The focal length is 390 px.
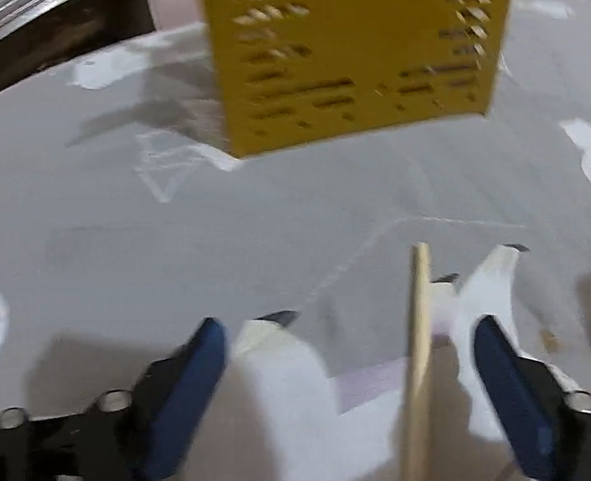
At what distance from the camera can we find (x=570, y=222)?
153mm

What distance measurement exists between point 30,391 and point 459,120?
25.6cm

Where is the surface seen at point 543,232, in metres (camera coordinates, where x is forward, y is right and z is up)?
(0.151, 0.110, 0.002)

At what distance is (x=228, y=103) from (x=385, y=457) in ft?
0.527

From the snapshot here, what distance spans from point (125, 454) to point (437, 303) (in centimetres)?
11.7

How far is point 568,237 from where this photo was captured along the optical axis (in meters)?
0.148

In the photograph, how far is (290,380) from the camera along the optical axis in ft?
0.428

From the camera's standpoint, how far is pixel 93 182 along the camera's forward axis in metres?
0.201

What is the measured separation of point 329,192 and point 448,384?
0.325 ft

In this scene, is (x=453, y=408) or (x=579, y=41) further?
(x=579, y=41)

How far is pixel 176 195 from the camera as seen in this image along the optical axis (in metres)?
0.188

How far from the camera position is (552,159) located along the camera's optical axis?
178 mm

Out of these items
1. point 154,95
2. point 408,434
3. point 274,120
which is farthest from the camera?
point 154,95

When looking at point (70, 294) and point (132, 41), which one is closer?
point (70, 294)

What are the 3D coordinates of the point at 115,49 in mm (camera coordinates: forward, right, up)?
(293, -164, 163)

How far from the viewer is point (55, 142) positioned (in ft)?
0.754

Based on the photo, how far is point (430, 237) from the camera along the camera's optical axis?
0.158 meters

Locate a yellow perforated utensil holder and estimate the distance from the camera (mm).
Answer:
(359, 18), 153 mm
